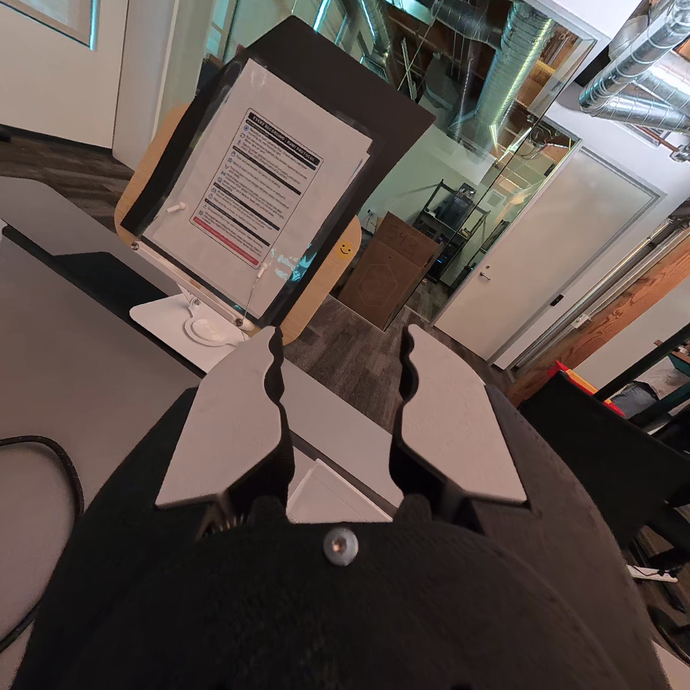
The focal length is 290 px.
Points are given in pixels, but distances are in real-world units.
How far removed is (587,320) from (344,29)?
584.6cm

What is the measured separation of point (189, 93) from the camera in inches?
108.46

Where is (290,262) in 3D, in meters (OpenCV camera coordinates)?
(-0.078, -0.119, 0.417)

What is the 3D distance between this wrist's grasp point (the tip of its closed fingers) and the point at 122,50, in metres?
3.865

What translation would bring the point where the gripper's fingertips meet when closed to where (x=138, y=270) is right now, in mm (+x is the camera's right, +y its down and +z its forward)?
(-430, -149, 458)

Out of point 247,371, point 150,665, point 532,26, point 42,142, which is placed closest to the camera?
point 150,665

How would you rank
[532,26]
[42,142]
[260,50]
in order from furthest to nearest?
[532,26]
[42,142]
[260,50]

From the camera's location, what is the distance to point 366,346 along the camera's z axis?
2519 mm

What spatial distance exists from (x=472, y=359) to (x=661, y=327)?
2439 millimetres

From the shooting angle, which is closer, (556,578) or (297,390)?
(556,578)

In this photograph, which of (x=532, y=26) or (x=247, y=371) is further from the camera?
(x=532, y=26)

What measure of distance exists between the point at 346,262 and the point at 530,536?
1.290ft

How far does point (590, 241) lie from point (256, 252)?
4141mm

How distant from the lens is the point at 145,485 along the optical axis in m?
0.064

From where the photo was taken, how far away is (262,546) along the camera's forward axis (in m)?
0.050

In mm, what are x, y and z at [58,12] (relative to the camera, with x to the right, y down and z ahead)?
(-2050, -2377, 2071)

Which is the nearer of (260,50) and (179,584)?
(179,584)

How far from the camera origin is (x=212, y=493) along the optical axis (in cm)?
6.2

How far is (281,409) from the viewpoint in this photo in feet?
0.275

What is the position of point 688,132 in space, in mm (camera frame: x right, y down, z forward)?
(2802, -1730, 2360)

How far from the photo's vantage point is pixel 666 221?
329.9cm

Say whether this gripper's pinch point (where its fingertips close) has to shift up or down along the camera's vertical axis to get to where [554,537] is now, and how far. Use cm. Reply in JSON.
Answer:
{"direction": "down", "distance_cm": 4.4}

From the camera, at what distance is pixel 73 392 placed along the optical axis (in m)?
0.366

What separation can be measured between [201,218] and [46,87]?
3230 mm

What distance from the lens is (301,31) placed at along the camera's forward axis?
454 mm

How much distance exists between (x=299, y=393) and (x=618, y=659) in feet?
1.821

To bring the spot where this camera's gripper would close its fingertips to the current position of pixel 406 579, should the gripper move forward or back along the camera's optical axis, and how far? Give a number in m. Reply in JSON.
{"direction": "back", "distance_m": 0.099}
